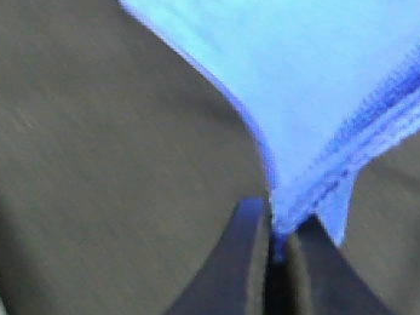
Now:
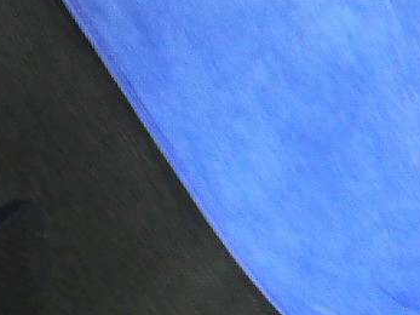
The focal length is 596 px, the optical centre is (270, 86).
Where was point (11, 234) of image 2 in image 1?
on the gripper
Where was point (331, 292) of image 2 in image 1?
out of view
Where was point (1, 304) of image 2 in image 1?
on the gripper
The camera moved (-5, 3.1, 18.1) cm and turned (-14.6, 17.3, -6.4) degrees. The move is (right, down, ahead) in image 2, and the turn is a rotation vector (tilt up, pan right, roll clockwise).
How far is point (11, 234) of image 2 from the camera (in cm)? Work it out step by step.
In image 1: it moves with the camera, so can't triangulate
Estimated depth ~ 10.2 cm
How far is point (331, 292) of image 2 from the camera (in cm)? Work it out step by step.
In image 1: out of view, so can't triangulate
Estimated depth ~ 28.6 cm
